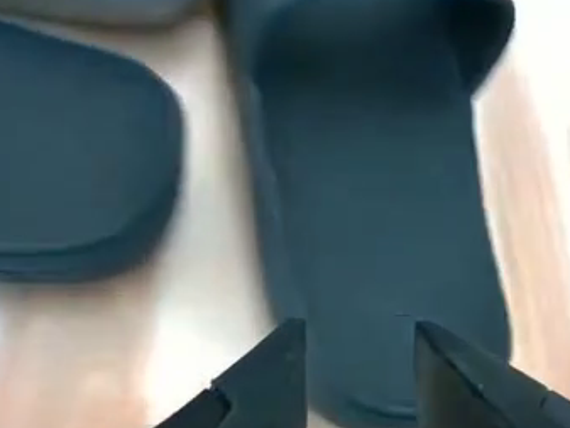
lens-to-spot at (x=374, y=359) distance: 15.6 centimetres.
distance camera to the spot at (x=66, y=232): 14.5 centimetres.
depth of the spot at (x=202, y=241): 18.4 centimetres.
the spot at (x=298, y=257) vs the spot at (x=202, y=405) closest: The spot at (x=202, y=405).
depth to the spot at (x=396, y=339): 15.9 centimetres.
measured depth of the spot at (x=420, y=214): 17.7 centimetres.
